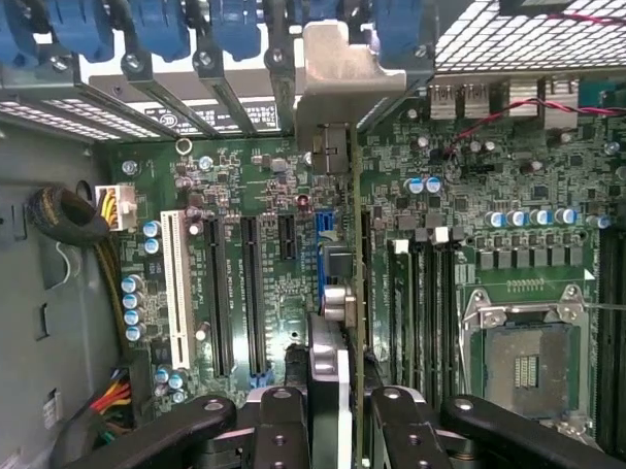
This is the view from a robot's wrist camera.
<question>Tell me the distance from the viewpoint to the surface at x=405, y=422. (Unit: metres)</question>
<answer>The surface at x=405, y=422 sits about 0.091 m away.</answer>
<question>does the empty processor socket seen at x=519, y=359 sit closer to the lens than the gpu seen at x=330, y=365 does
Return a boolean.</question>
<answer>false</answer>
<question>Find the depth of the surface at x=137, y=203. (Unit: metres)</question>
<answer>The depth is 0.222 m.</answer>
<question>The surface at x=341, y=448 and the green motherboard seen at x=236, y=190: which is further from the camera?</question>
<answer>The green motherboard seen at x=236, y=190 lies farther out.</answer>
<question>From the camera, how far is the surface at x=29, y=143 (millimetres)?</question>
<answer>Estimated at 163 mm.</answer>
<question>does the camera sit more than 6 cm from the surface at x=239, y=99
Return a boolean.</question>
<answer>true</answer>
